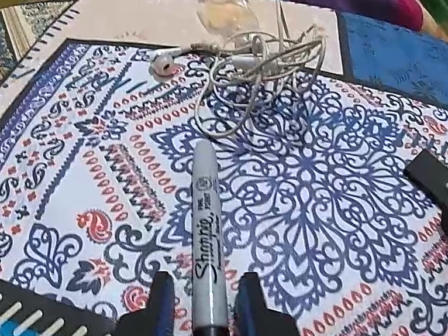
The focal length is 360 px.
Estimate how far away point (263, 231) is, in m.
0.142
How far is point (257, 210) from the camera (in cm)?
14.8
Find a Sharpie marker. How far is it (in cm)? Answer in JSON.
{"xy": [209, 250], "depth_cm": 12.7}
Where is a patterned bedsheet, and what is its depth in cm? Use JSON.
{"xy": [383, 180], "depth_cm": 15.8}
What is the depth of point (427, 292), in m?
0.125
